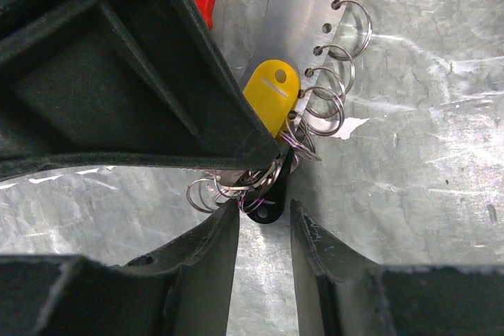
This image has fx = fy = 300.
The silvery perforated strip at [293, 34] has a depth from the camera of 140 mm.
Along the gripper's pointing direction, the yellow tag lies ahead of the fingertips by 28 mm.
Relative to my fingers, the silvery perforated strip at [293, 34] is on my right.
